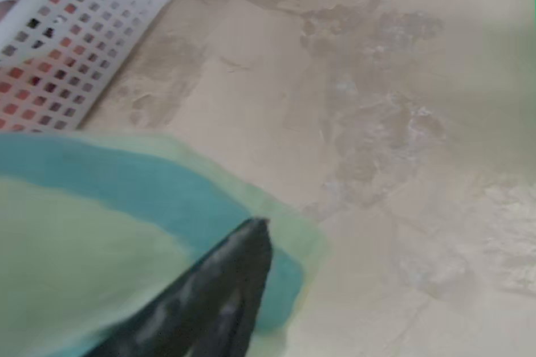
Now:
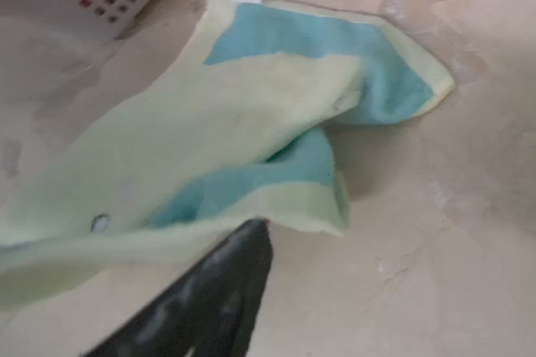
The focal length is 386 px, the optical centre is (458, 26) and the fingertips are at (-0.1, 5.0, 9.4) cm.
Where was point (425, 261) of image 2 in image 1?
[410, 344]
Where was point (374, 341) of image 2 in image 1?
out of view
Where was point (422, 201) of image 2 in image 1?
[398, 282]
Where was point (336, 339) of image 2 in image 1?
out of view
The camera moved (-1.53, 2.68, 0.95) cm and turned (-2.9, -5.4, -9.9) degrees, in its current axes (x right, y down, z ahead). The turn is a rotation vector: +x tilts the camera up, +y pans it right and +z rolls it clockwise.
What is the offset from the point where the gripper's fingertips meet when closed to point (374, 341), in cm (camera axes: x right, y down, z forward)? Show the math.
Same point in image 1: out of view, so can't triangulate
Estimated depth ≈ 20.3 cm
Right of the camera ≈ -4.4 cm
Down from the camera ≈ 15.5 cm
Offset = (right, down, depth) − fingertips = (-4.4, 15.5, 20.3) − (-0.1, 5.0, 9.4) = (-4.3, 10.5, 10.9) cm
Between the fingers? no
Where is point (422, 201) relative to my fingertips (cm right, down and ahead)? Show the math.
Same point in image 1: (398, 282)
Lens distortion: small, but non-square pixels can throw off triangulation
Estimated depth ≈ 23.2 cm
Right of the camera ≈ -2.1 cm
Down from the camera ≈ 9.8 cm
Offset = (right, down, depth) − fingertips = (-2.1, 9.8, 23.2) − (-0.1, 5.0, 9.4) = (-2.0, 4.8, 13.8) cm
Between the fingers? no
